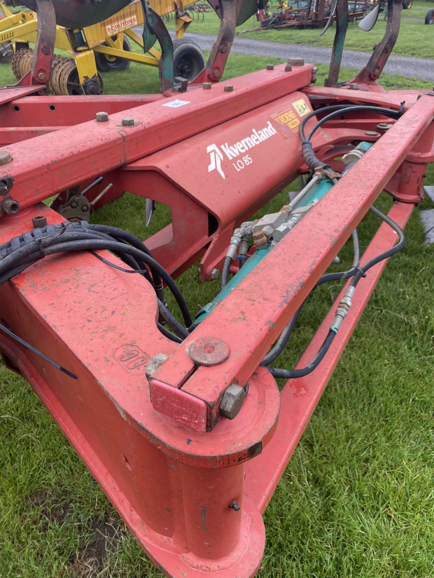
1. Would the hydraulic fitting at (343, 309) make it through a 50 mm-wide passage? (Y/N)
Y
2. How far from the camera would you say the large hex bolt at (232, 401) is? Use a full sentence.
The depth of the large hex bolt at (232, 401) is 886 mm.
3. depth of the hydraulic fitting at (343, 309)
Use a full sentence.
From where the picture was taken, the hydraulic fitting at (343, 309) is about 1488 mm away.
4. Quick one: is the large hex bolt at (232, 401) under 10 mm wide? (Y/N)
N
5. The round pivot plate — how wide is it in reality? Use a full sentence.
The round pivot plate measures 64 mm across.
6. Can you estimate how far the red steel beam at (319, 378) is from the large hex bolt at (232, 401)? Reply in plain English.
Straight-line distance, the large hex bolt at (232, 401) to the red steel beam at (319, 378): 613 mm.
